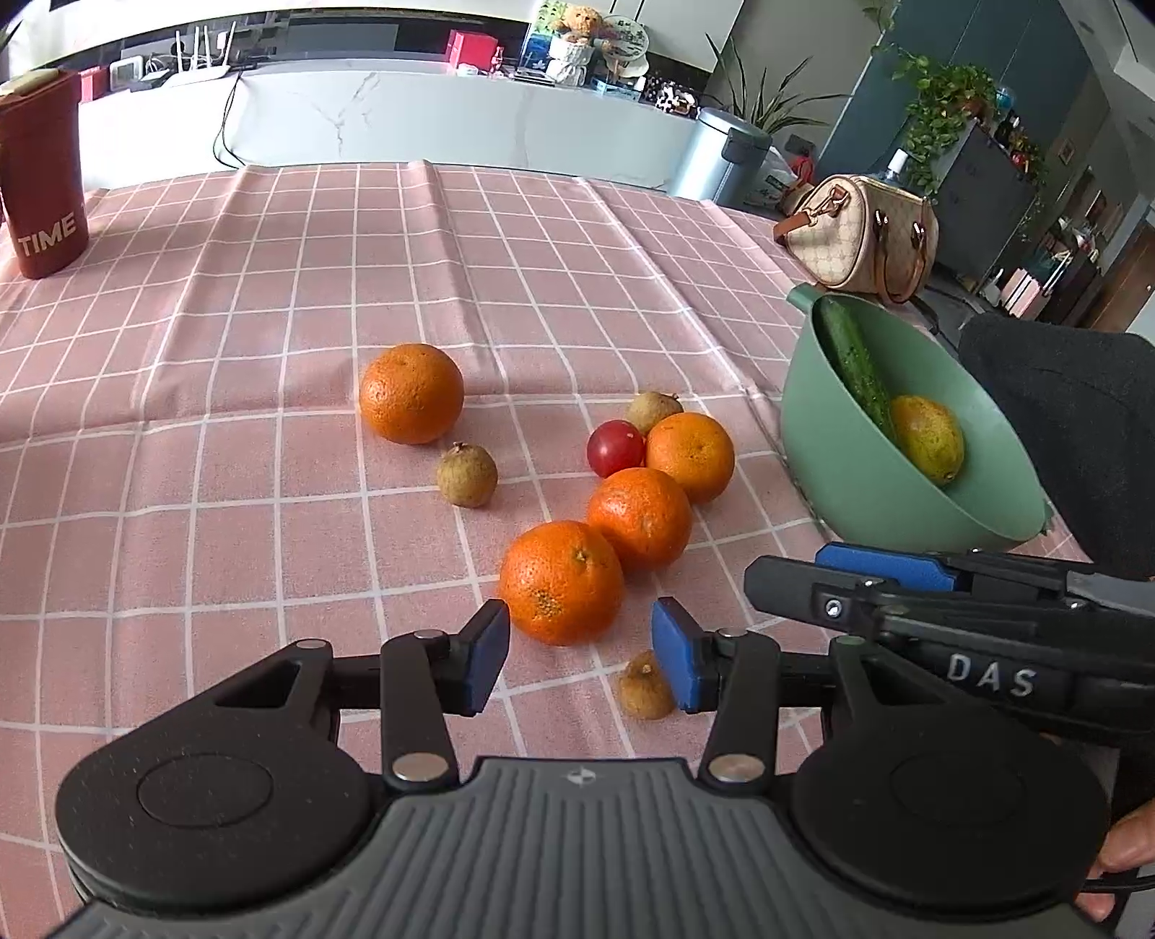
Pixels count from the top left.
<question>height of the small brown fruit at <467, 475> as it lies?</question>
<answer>23 mm.</answer>
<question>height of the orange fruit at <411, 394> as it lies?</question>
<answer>36 mm.</answer>
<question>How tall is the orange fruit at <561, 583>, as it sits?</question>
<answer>37 mm.</answer>
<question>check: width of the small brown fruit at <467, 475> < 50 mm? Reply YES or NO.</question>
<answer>YES.</answer>
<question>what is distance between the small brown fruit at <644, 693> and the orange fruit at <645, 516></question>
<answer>66 mm.</answer>
